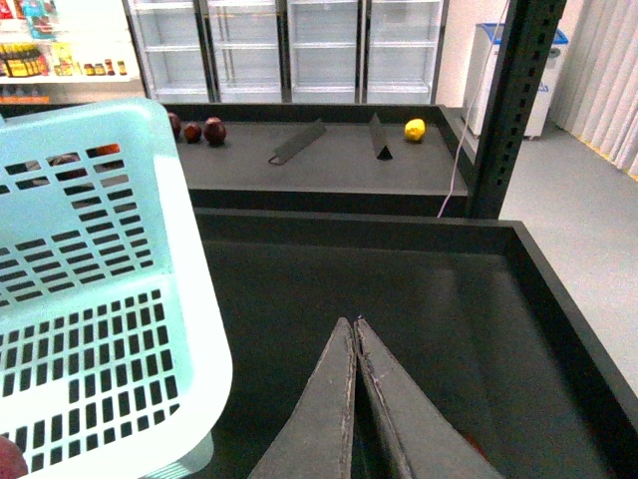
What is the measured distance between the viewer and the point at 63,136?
304mm

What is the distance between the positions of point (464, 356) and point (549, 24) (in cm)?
52.7

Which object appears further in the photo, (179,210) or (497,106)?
(497,106)

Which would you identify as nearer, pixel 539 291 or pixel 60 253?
pixel 60 253

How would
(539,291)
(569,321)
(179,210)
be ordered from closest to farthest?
(179,210) < (569,321) < (539,291)

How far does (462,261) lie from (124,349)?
639 millimetres

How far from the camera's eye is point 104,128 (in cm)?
31.3

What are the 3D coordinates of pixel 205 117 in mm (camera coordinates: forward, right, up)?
(1506, -431, 483)

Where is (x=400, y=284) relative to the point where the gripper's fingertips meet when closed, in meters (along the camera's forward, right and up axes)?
(0.639, 0.143, -0.053)

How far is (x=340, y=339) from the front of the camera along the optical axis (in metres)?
0.087

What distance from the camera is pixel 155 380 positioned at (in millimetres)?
341

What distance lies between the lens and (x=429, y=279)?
75.0cm

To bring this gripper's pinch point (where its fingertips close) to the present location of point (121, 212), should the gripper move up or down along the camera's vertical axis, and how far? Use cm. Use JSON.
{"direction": "up", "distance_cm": 5.3}

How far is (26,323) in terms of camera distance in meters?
0.379

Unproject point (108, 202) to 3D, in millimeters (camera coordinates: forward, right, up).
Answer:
(344, -184, 37)

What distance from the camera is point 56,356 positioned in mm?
359

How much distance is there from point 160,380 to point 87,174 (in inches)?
7.39

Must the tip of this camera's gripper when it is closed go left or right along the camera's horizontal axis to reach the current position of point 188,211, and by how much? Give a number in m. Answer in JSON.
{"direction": "left", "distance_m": 0.085}

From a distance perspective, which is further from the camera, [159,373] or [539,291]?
[539,291]

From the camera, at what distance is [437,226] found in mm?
792

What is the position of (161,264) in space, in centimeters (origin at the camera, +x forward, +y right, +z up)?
(40.7, -16.2, -2.1)

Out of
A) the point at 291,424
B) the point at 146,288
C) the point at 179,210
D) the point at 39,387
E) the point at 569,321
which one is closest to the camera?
the point at 291,424

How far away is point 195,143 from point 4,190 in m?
1.072

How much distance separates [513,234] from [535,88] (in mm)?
267

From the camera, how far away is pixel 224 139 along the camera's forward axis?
1.329 meters

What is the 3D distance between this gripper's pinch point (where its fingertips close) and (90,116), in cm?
30.2

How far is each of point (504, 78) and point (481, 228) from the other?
27.5 centimetres
